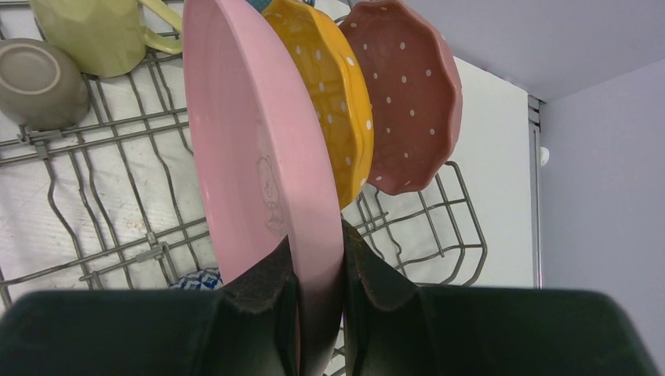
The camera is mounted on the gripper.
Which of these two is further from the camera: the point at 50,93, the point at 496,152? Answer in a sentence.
For the point at 50,93 versus the point at 496,152, the deeper object is the point at 496,152.

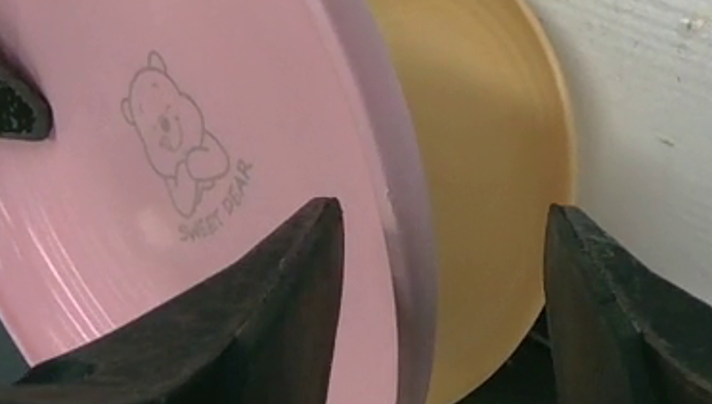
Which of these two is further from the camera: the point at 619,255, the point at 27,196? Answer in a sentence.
For the point at 619,255 versus the point at 27,196, the deeper object is the point at 27,196.

